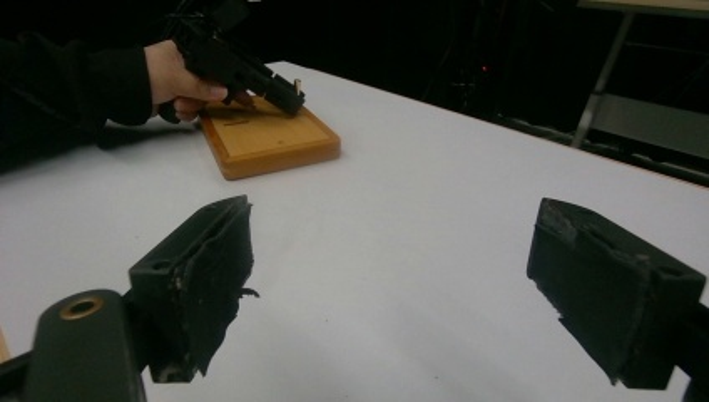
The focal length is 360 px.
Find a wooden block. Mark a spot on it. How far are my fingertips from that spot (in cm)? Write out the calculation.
Where the fingertips would meet: at (382, 221), depth ≈ 11.2 cm
Wooden block: at (265, 141), depth ≈ 36.1 cm
Ahead = object depth - fingertip depth = 36.1 - 11.2 = 24.9 cm
Right of the fingertips ≈ -9.7 cm
Down from the fingertips ≈ -6.5 cm
Straight-line distance = √(ahead² + right² + down²) = √(24.9² + (-9.7)² + (-6.5)²) = 27.5 cm
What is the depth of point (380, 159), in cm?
38.3
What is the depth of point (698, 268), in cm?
26.2
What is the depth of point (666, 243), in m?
0.28
